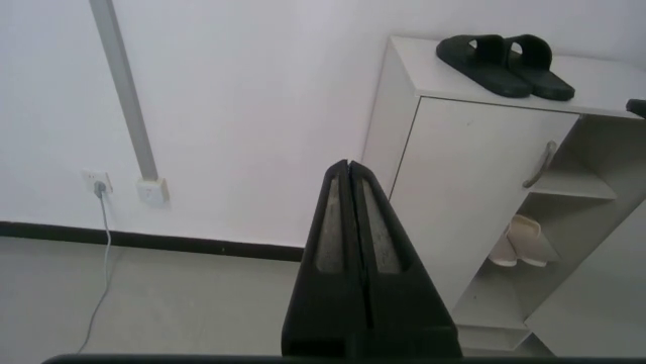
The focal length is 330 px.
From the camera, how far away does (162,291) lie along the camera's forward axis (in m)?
1.083

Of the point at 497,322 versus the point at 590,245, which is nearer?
the point at 590,245

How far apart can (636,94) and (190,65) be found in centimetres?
96.2

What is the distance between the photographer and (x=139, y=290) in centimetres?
107.4

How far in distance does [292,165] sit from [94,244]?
0.801 meters

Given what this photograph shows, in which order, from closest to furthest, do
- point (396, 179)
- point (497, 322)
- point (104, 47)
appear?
point (396, 179)
point (104, 47)
point (497, 322)

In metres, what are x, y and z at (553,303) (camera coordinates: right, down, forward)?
(0.639, 0.324, 0.890)

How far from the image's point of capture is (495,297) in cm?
106.7

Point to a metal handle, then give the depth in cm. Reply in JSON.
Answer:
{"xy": [546, 163], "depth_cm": 58.4}

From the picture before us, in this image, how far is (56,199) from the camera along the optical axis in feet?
3.476

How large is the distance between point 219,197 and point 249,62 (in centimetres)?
45.2

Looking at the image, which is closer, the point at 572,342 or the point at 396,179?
the point at 396,179

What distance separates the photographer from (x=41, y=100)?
85.6 centimetres

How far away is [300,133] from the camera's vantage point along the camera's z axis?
3.011ft

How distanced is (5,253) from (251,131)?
0.982 m

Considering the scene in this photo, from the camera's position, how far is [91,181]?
101.5cm

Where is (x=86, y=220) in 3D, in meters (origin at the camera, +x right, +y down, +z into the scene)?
(-0.816, 0.120, 1.118)

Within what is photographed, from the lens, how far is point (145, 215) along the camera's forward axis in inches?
43.41
